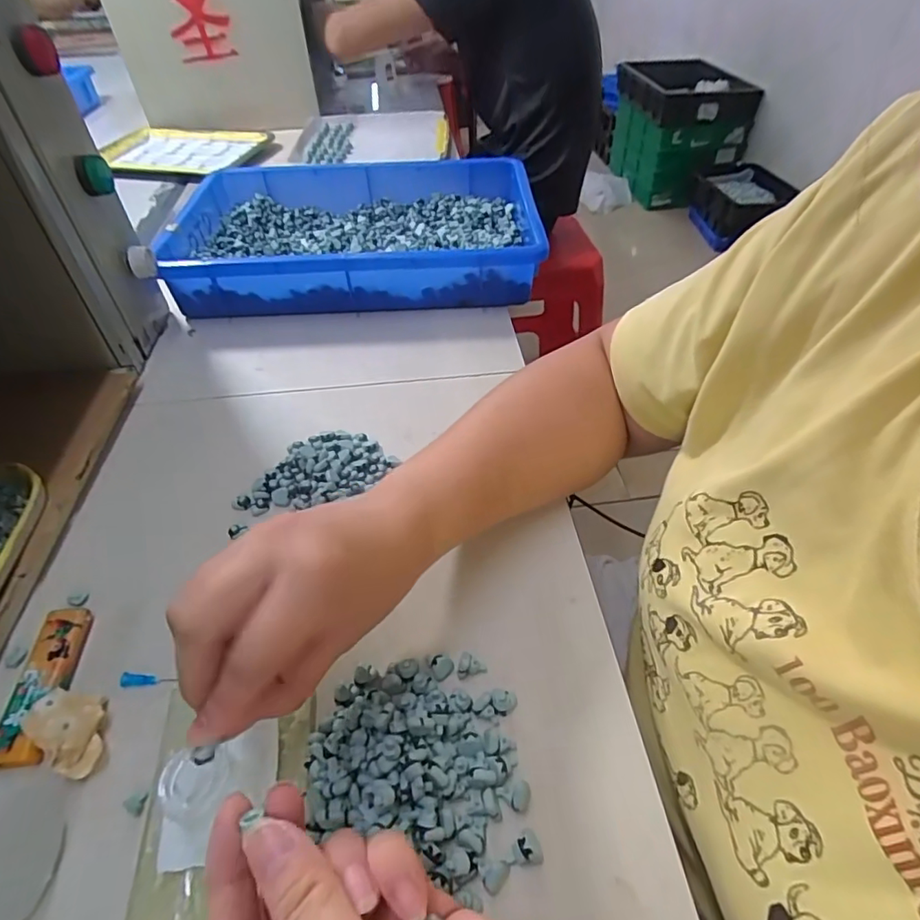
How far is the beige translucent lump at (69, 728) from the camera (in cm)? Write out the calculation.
Edge pixels: (64, 689), (64, 777)
Physical size: about 4.2 cm
Size in pixels = 777 - 689 = 88 px
Focal length: about 540 px
Distance from the camera = focal length * physical size / size in pixels = 540 * 4.2 / 88 = 25.8 cm
